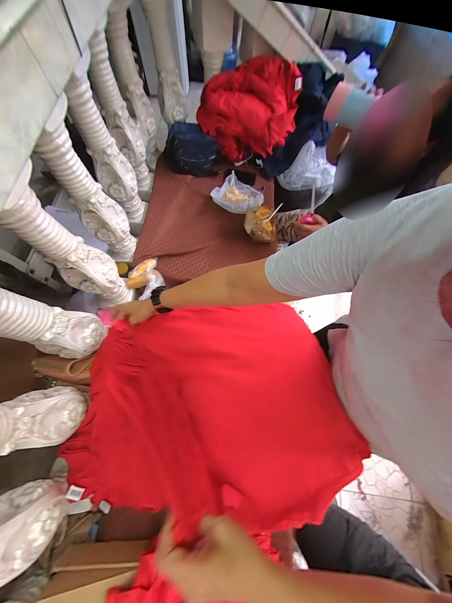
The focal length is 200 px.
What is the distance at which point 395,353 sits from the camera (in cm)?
24.4

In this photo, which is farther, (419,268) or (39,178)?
(39,178)

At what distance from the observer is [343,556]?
0.614 metres

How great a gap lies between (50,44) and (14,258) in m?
0.664

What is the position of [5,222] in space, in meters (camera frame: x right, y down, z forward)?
(-0.416, -0.150, 0.369)

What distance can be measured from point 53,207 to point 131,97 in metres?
0.563

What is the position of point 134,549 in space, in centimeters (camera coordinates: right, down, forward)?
(-23.4, 63.0, 49.7)

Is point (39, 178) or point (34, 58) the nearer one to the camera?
point (34, 58)

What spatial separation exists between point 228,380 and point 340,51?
8.442 feet

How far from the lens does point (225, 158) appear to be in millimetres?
1017

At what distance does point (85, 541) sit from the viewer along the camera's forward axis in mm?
532

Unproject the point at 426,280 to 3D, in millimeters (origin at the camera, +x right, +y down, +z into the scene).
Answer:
(181, -19, 176)

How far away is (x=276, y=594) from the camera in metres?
0.222

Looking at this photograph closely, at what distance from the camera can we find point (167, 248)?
0.931 m

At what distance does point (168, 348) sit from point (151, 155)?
102.4 cm

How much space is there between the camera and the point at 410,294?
19.5 cm

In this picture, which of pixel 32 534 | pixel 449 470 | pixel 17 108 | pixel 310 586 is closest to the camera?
pixel 449 470

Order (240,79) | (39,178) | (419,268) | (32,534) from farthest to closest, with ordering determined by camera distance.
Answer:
(39,178) → (240,79) → (32,534) → (419,268)

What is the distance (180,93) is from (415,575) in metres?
1.980

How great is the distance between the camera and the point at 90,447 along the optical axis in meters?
0.538

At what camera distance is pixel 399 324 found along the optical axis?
0.227 meters

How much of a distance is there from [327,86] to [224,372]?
1.511 meters

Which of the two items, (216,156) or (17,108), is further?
(216,156)
